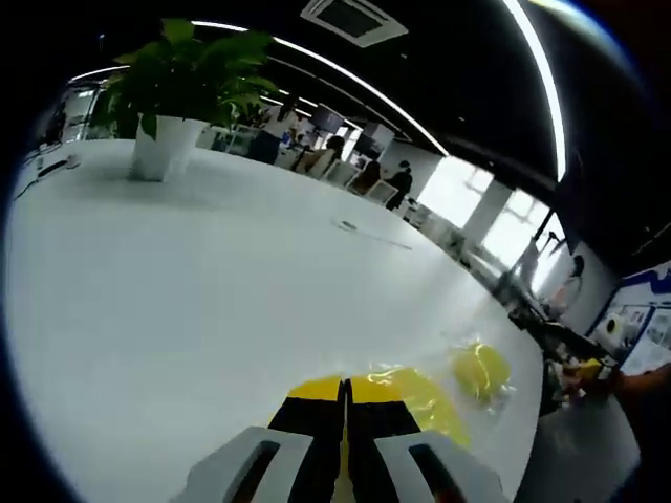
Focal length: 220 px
> Figure out whether the spot at pixel (493, 408) or the spot at pixel (457, 319) is nearer the camera.
the spot at pixel (493, 408)
> Is the gap between the camera and the spot at pixel (382, 119) smaller than 1000 cm?
yes
> Tell me how far into the scene the spot at pixel (374, 346) sits, measured from the camera. Measure in cm.
22.0 cm
> How far does the camera sit from the spot at pixel (490, 363)? Measure in cm.
22.1 cm
> Measure the spot at pixel (490, 363) to the spot at pixel (457, 319), straight line. Measure in cm.
18.2 cm
> the depth at the spot at pixel (322, 228)? Measure in cm.
44.0 cm
